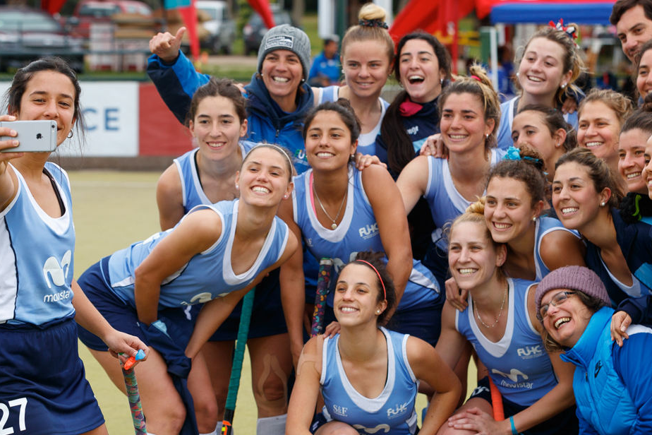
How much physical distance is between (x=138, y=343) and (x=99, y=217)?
22.1 ft

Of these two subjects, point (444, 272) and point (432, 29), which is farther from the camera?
point (432, 29)

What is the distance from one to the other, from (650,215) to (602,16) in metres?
7.75

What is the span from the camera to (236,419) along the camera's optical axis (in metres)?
4.74

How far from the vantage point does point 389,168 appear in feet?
13.9

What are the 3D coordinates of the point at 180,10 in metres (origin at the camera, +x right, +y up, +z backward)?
(-3.05, 4.35, -17.16)

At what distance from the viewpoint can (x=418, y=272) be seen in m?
3.91

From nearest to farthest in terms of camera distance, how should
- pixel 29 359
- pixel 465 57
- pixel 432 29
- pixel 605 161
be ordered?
pixel 29 359, pixel 605 161, pixel 432 29, pixel 465 57

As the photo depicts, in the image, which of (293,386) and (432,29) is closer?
(293,386)

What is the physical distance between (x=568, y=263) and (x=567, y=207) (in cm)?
28

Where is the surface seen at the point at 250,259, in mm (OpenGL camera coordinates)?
(-325, -180, -3482)

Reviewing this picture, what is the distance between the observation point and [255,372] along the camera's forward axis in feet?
12.9

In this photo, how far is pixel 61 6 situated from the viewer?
22.3 metres

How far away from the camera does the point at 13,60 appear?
1795 centimetres

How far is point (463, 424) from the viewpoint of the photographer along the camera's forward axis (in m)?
3.38

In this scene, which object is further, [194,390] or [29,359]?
[194,390]

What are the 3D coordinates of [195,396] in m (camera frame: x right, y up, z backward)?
(-0.58, -0.79, -3.62)

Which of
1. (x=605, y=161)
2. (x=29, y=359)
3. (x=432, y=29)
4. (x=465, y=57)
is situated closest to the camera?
(x=29, y=359)

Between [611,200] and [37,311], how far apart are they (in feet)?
7.37

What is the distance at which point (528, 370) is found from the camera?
11.1 ft

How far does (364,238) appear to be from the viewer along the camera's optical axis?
12.3 ft

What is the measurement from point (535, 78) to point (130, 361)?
8.34 ft

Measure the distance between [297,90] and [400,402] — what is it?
6.00 feet
